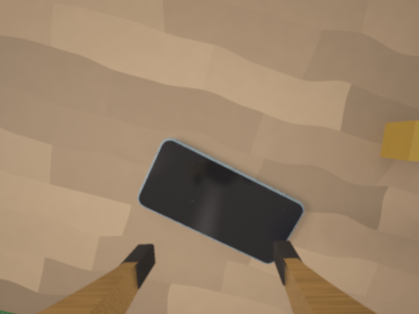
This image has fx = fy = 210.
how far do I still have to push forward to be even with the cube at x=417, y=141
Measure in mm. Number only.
68
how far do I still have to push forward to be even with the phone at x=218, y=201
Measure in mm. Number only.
91
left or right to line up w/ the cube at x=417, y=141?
right
